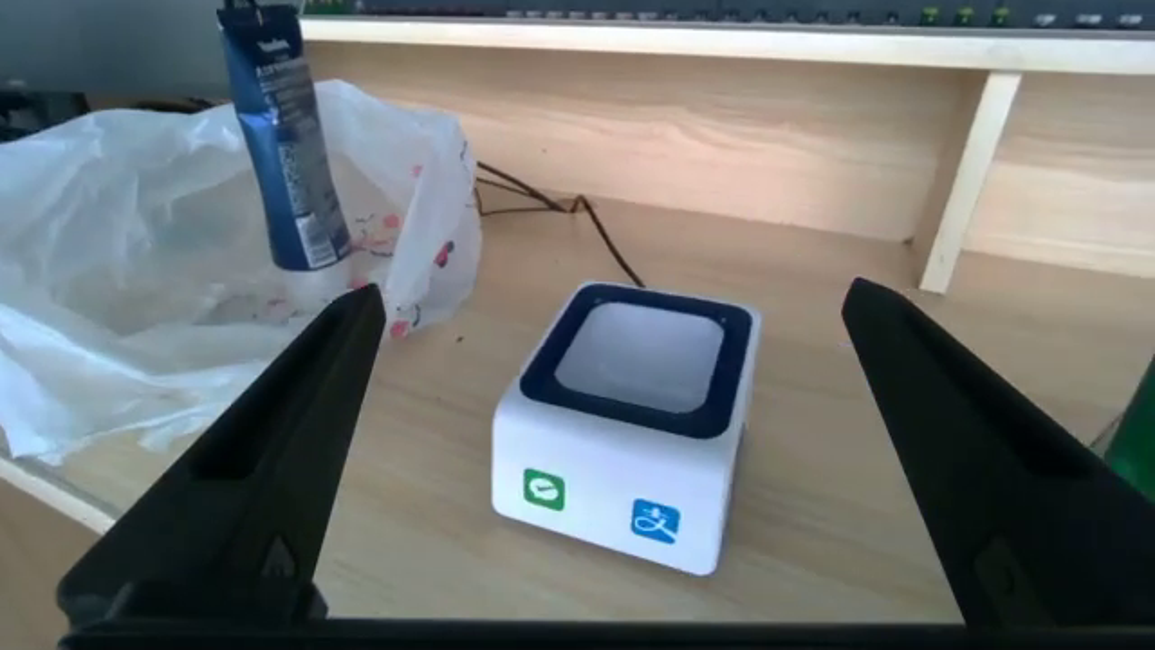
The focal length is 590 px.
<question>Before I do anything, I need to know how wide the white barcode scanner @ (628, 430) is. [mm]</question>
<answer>94 millimetres</answer>
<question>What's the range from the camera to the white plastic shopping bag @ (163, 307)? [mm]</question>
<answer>415 millimetres</answer>
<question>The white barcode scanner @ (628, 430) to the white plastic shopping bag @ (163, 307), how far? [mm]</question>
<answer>368 millimetres</answer>
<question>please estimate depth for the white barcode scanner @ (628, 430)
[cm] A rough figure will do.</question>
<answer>23 centimetres</answer>
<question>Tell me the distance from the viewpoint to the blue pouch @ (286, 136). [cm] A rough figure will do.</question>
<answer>39 centimetres</answer>
